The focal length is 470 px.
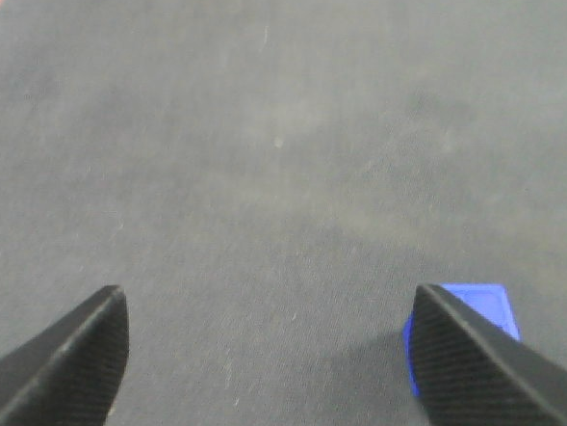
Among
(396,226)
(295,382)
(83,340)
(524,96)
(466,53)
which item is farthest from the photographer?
(466,53)

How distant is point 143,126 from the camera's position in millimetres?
449

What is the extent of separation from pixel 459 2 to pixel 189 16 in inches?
12.90

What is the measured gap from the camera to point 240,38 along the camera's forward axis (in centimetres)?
53.4

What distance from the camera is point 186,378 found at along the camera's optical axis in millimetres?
312

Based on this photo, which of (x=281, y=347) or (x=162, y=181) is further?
(x=162, y=181)

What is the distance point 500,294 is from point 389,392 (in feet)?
0.315

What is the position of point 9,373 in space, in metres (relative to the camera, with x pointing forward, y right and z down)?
(0.079, -0.045, 0.026)

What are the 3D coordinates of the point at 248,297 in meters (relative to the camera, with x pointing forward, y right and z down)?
(0.345, -0.025, 0.061)

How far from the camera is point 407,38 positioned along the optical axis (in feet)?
1.753

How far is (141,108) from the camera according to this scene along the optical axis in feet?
1.522

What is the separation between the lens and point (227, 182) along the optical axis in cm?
40.8

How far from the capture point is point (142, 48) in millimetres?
521

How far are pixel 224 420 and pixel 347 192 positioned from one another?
20.0 centimetres

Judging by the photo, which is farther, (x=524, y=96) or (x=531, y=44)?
(x=531, y=44)

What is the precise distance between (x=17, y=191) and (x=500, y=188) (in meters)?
0.408

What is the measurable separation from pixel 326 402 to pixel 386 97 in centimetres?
29.8

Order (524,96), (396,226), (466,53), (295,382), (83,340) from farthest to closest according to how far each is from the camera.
1. (466,53)
2. (524,96)
3. (396,226)
4. (295,382)
5. (83,340)

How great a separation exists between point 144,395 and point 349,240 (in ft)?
0.596

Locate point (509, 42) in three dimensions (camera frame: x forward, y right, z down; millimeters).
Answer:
(528, 250, -188)

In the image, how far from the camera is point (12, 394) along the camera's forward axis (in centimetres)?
7.2

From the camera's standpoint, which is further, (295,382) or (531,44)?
(531,44)

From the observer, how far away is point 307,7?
57.2cm
